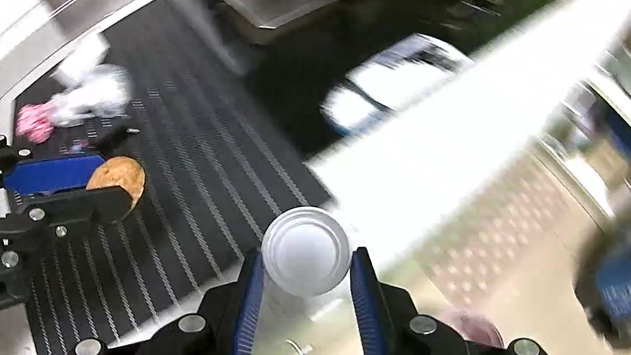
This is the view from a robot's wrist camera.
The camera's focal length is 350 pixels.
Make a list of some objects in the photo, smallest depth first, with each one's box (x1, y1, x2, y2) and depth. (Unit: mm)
pink cloth: [15, 103, 53, 143], 309 mm
clear plastic bag: [49, 64, 131, 127], 316 mm

